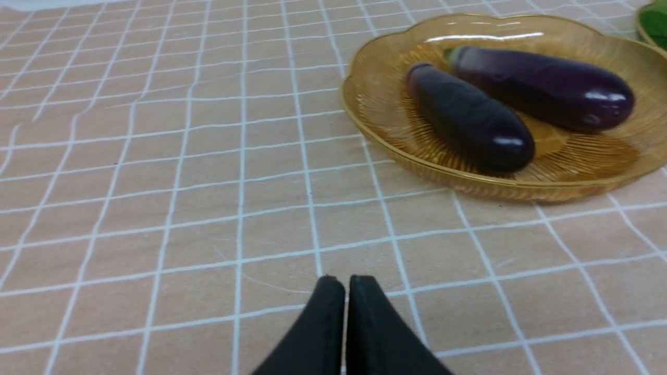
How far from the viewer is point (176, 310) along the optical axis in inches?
10.18

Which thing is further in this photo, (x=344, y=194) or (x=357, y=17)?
(x=357, y=17)

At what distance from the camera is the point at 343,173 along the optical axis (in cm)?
33.7

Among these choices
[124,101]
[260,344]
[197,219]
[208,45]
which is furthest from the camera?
[208,45]

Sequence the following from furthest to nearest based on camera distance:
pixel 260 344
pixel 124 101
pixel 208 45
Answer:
pixel 208 45 > pixel 124 101 > pixel 260 344

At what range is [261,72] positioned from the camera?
0.466m

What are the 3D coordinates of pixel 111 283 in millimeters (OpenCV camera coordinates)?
(-131, 52, 276)

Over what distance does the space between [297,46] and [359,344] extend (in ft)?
1.527

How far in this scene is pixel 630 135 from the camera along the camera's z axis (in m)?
0.340

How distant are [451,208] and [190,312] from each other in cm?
16.9

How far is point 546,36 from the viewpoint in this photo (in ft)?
1.337

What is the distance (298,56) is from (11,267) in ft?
1.052

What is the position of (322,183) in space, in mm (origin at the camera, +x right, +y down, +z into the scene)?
(-9, -7, 330)

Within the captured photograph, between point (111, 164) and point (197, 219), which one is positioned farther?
point (111, 164)

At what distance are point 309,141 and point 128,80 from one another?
22.4 centimetres

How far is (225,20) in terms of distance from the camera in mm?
584

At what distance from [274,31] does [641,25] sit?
0.371m

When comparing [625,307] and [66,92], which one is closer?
[625,307]

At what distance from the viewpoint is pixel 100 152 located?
1.232 ft

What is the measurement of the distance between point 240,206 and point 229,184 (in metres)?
0.026

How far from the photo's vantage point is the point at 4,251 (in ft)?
0.983

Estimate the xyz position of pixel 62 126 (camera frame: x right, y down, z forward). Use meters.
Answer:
(-0.234, -0.058, 0.406)

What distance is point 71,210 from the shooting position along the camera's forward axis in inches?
12.85
